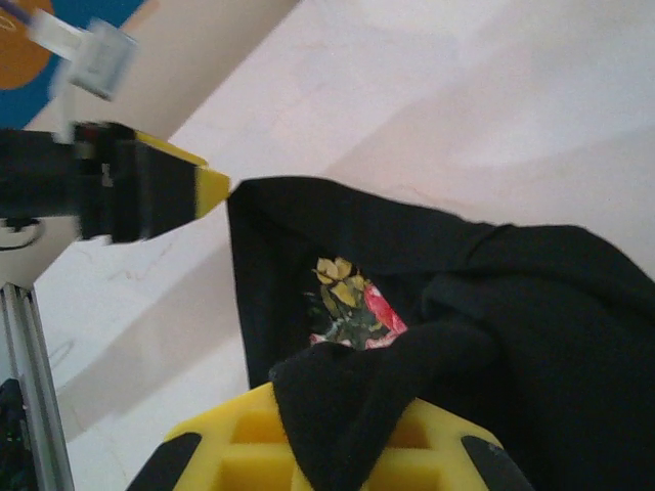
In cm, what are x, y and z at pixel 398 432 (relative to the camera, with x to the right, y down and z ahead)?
(1.3, 3.4, 7.2)

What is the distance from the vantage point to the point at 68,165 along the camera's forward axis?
248mm

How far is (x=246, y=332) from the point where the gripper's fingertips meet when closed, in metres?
0.246

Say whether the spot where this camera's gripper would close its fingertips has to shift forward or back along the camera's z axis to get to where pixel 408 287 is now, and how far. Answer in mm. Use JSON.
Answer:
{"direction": "forward", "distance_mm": 195}

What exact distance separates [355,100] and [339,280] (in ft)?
0.728

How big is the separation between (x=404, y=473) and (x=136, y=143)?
23.6 centimetres

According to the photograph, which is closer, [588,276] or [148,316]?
[588,276]

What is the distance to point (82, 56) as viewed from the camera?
0.237 m

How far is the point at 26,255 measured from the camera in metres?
0.640

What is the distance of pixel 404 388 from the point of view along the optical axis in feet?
0.262

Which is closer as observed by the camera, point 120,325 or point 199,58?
point 120,325

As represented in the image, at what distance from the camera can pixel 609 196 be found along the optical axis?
0.271 metres

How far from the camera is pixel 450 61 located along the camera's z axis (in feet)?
1.332

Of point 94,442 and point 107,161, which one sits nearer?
point 107,161

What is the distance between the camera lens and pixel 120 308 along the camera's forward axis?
1.535 feet

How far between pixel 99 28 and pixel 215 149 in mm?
300

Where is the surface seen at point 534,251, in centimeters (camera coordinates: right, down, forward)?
(12.4, 0.3, 23.6)

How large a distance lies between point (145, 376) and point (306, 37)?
485mm

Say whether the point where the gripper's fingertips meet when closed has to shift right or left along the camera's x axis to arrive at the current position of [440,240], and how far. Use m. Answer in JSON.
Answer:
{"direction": "right", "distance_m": 0.079}

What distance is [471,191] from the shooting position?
1.061 ft

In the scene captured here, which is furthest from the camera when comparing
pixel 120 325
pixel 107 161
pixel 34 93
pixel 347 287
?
pixel 34 93

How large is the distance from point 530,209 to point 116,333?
434 millimetres

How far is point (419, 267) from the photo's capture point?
0.281 m

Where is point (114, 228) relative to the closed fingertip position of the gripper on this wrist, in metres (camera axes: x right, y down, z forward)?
(-0.130, -0.044, 0.149)

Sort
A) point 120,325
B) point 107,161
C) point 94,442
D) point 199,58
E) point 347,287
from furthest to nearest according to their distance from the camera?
point 199,58 > point 120,325 > point 94,442 > point 347,287 > point 107,161

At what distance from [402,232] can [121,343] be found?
33.2cm

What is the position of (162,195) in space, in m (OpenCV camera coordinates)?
(-0.100, -0.031, 0.247)
